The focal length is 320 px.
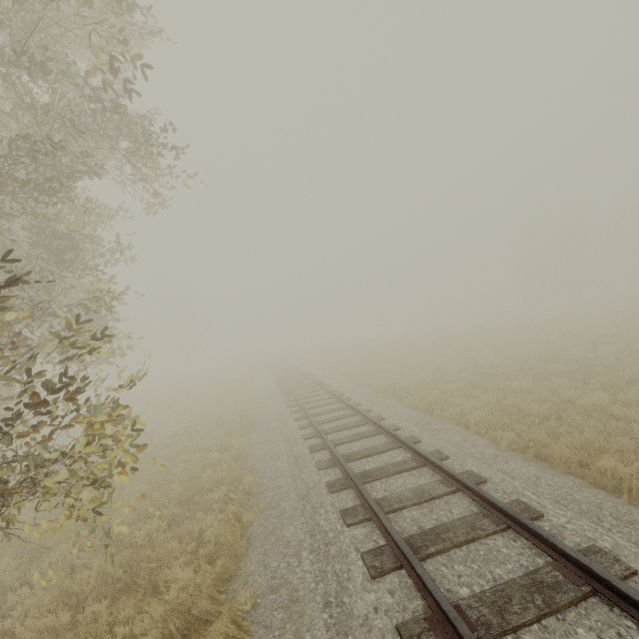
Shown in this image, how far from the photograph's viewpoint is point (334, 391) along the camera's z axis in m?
14.8

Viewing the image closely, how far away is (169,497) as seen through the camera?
8.12m

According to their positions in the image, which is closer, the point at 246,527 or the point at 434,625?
the point at 434,625

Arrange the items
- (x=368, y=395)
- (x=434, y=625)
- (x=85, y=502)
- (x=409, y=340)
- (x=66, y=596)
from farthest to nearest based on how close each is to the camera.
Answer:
(x=409, y=340)
(x=368, y=395)
(x=85, y=502)
(x=66, y=596)
(x=434, y=625)

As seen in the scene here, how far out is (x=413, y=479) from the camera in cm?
589

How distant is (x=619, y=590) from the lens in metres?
2.93

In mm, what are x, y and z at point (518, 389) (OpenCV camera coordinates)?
(6950, 2456, 11148)

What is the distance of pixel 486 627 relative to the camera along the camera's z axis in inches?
117

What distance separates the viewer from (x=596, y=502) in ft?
15.2

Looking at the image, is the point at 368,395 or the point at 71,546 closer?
the point at 71,546

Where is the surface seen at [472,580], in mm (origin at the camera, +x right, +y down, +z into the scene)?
(1705, 2905, 3555)

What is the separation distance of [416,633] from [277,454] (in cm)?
619

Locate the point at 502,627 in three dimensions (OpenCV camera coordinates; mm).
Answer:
(1686, 2834, 2939)

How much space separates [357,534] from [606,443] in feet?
17.4

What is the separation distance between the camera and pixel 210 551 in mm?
5695

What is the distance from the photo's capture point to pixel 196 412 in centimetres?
1717

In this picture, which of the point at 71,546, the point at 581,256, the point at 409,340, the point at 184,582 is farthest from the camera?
the point at 581,256
